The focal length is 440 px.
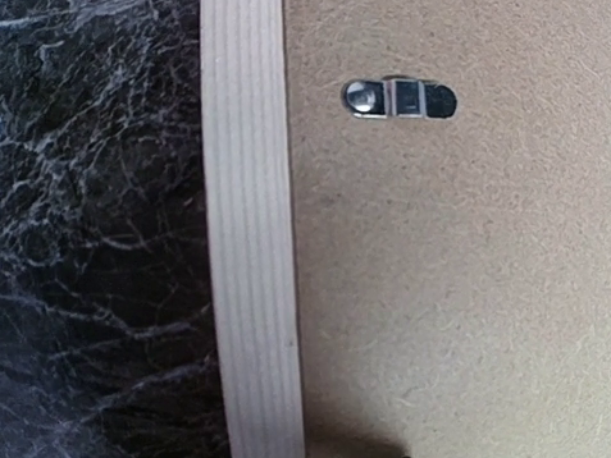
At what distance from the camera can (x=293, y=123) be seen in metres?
0.080

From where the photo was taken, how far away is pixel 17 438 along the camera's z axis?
0.082 metres

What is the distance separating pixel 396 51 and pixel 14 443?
0.125m

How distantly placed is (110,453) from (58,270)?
4.5 centimetres

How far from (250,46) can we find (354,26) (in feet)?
0.079

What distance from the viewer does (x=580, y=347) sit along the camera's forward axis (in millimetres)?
101

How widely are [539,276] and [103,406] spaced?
107 millimetres

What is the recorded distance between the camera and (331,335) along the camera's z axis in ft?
0.278

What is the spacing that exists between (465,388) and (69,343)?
0.296 feet

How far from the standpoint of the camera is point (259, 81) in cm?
7.2

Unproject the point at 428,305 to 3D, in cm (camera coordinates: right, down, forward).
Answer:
(2.6, 1.6, 9.0)

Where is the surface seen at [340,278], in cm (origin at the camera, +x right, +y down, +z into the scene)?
(0.7, 0.9, 8.4)

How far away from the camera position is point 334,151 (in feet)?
0.270

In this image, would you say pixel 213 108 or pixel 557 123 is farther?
pixel 557 123

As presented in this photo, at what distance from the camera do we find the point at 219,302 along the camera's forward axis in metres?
0.072

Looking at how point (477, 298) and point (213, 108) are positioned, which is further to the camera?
point (477, 298)

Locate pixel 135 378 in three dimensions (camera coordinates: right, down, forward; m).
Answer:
(-0.038, 0.033, 0.088)

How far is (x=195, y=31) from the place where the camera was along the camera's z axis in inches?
3.40

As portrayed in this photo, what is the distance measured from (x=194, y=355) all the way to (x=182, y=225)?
1.11 inches

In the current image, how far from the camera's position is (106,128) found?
8.4cm
